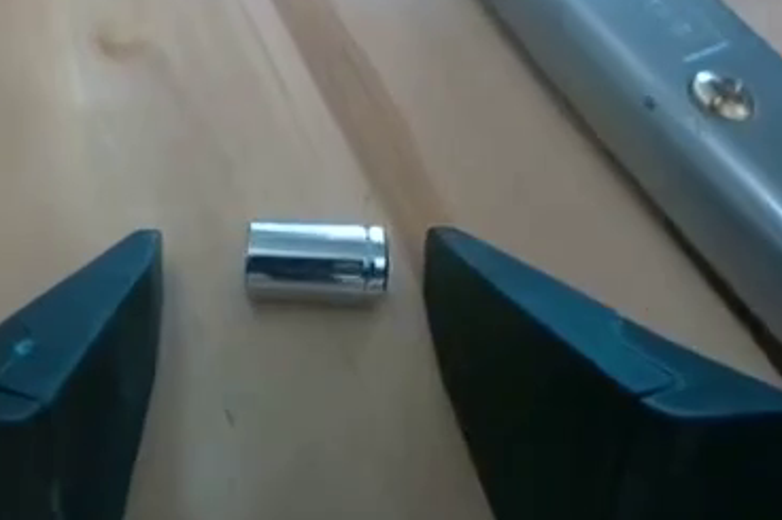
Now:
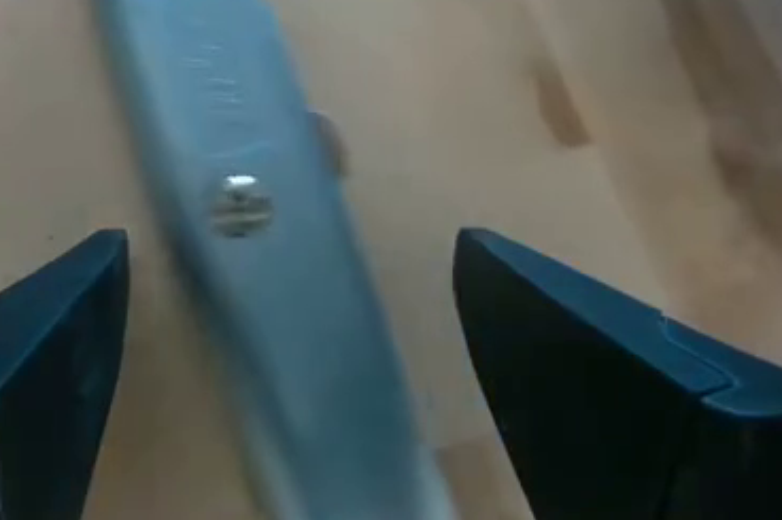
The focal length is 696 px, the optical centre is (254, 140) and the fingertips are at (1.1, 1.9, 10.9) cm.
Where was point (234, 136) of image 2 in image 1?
[692, 43]
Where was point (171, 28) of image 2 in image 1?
out of view
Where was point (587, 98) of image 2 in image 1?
out of view
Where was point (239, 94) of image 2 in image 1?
[678, 11]
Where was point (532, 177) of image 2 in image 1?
out of view
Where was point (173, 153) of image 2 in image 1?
[635, 66]
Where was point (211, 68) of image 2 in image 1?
out of view
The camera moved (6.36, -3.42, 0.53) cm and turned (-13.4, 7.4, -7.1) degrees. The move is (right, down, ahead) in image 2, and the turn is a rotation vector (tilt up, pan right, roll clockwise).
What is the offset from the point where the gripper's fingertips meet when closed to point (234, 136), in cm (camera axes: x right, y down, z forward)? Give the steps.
In image 1: (692, 43)
Lens distortion: small
Corrected for the turn = (692, 43) rotated by (13.4, -7.4, 7.1) degrees = (612, -68)
Parallax in x = 612 - 234 = 378 px
Pixels from centre = 612 - 254 = 358 px
Depth = (focal length * move right - pixels from centre * move ahead) / parallax = (696 * 6.36 - 358 * 0.53) / 378 = (4426.56 - 189.74) / 378 = 4236.82 / 378 = 11.2 cm
Right of the camera = (x - centre x) * depth / focal length = (234 - 254) * 11.2 / 696 = -0.3 cm
Down from the camera = (y - centre y) * depth / focal length = (136 - 140) * 11.2 / 696 = -0.1 cm
Offset = (right, down, depth) - fingertips = (-0.3, -0.1, 11.2) - (1.1, 1.9, 10.9) = (-1.4, -2.0, 0.3) cm
Would closing now pinch that exact spot? maybe
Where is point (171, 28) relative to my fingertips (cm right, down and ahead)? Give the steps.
In image 1: out of view, so can't triangulate
Depth by eye: about 11.7 cm
Right of the camera = (x - centre x) * depth / focal length = (171 - 254) * 11.7 / 696 = -1.4 cm
Down from the camera = (y - centre y) * depth / focal length = (28 - 140) * 11.7 / 696 = -1.9 cm
Offset = (right, down, depth) - fingertips = (-1.4, -1.9, 11.7) - (1.1, 1.9, 10.9) = (-2.5, -3.8, 0.8) cm
Would closing now pinch that exact spot? no
